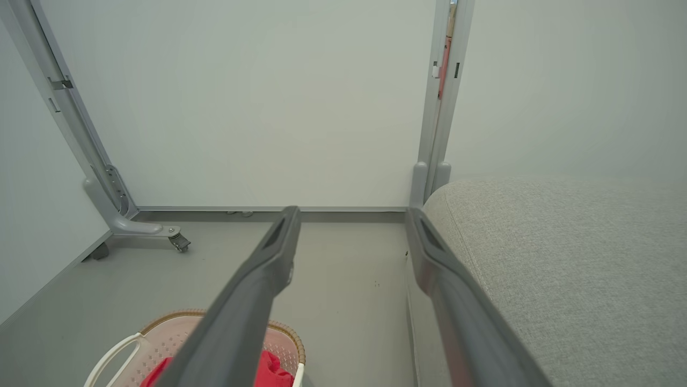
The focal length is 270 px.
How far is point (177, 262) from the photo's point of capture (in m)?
0.768

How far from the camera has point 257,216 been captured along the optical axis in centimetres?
94.2

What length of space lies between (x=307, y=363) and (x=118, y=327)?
18.32 inches

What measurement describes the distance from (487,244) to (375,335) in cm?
36.0

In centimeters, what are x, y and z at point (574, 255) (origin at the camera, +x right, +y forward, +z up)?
(24.6, 27.2, -6.7)

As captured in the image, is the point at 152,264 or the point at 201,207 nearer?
the point at 152,264

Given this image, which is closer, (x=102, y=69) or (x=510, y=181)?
(x=510, y=181)

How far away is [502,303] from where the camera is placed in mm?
255

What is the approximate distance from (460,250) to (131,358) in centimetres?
52.8

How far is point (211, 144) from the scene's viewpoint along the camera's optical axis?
0.757 metres

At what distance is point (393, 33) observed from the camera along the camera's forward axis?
60.2 centimetres

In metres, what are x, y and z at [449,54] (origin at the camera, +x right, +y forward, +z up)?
(0.255, 0.620, 0.332)

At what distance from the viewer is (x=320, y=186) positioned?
81.5 cm

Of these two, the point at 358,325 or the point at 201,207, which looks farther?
the point at 201,207

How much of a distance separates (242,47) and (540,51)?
70.6 centimetres

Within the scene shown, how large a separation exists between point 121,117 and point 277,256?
0.913 metres

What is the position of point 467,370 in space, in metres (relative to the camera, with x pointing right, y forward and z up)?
(0.027, 0.056, -0.039)

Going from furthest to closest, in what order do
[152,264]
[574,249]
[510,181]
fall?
[152,264], [510,181], [574,249]

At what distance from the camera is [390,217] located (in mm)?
912

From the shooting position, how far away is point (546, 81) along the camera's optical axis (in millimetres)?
628

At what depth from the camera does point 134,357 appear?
0.406 metres

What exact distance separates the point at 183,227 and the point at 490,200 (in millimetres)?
934

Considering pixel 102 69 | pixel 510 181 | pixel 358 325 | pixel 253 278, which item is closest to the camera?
pixel 253 278
